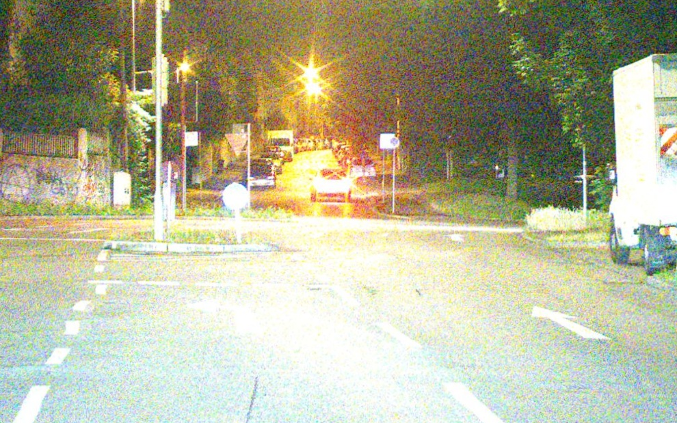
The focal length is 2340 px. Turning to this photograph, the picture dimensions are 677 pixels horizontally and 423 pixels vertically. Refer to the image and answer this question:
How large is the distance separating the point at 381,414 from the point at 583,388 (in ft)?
7.44

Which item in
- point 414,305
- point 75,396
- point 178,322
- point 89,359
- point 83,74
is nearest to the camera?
point 75,396

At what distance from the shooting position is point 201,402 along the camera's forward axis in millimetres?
14988

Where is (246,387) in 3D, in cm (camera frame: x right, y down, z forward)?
(-62, 119, 1594)

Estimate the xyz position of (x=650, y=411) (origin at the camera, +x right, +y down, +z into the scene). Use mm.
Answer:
(1988, 1270, 14955)

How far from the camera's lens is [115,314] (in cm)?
2266

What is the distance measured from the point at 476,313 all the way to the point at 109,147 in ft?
163

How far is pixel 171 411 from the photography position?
574 inches

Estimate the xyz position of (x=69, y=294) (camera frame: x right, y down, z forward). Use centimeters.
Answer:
(-298, 91, 2597)

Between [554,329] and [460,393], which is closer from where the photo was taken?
[460,393]

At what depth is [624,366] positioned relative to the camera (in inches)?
713

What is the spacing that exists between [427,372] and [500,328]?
17.0ft

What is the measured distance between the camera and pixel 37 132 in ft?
232

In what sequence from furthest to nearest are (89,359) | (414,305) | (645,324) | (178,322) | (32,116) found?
(32,116) > (414,305) > (645,324) > (178,322) > (89,359)

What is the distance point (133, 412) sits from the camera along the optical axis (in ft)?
47.8

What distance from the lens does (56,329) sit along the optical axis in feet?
68.0

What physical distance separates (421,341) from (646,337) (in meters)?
2.41

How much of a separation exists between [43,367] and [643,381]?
14.3ft

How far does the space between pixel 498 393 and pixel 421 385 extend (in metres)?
0.70

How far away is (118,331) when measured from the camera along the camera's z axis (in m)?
20.9

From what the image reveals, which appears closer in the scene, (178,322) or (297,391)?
(297,391)

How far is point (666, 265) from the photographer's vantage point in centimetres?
3303

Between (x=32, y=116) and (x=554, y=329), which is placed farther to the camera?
(x=32, y=116)
